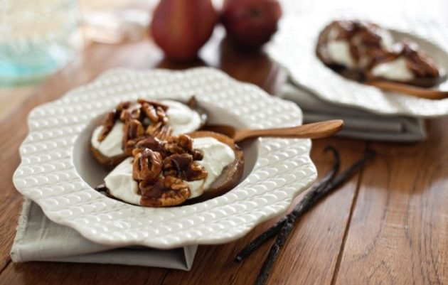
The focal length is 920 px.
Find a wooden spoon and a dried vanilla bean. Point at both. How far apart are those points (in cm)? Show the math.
Wooden spoon: at (281, 132), depth ≈ 77.2 cm
Dried vanilla bean: at (297, 209), depth ≈ 75.9 cm
Gap across the image ≈ 6.4 cm
Depth gap = 77.2 - 75.9 = 1.3 cm
Total distance = sqrt(gap across the image^2 + depth gap^2) = sqrt(6.4^2 + 1.3^2) = 6.5 cm
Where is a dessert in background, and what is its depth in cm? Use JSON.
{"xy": [374, 54], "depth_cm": 92.8}
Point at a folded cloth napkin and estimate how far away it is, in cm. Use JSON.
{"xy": [82, 249], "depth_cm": 68.8}
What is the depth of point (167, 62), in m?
1.033
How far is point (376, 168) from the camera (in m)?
0.829
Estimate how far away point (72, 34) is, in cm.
108.4
